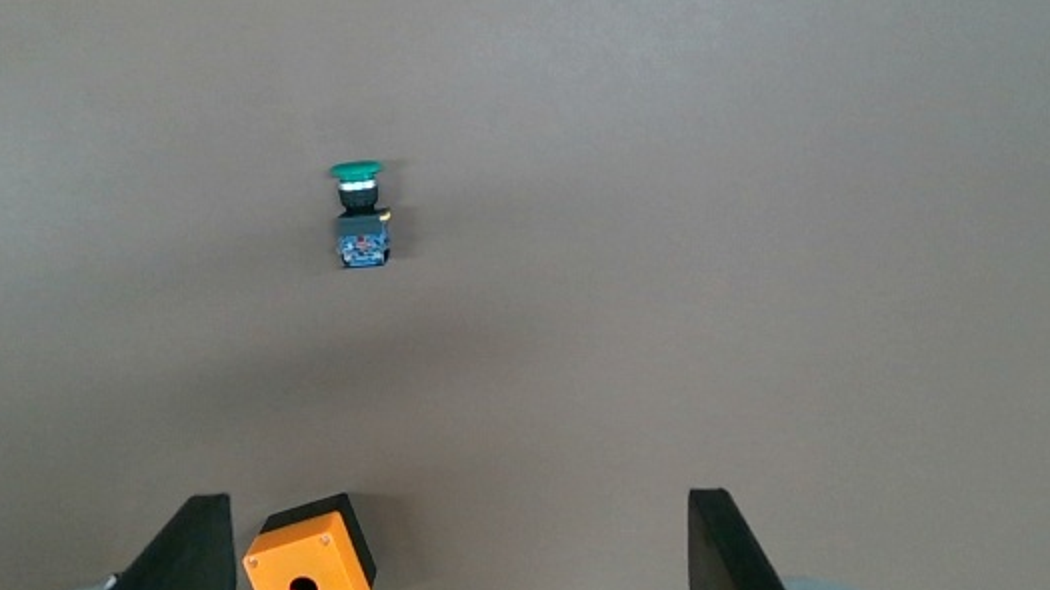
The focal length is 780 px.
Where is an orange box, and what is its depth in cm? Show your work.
Position in the image: (311, 565)
Edges: (255, 589), (369, 551)
Span in the image = sqrt((369 - 255)**2 + (589 - 551)**2) = 120 px
True span ~ 9.0 cm
Depth = focal length * true span / span in the image = 780 * 9.0 / 120 = 58.5 cm
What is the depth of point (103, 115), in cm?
59.6
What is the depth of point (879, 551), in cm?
65.4
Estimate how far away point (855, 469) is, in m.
0.643
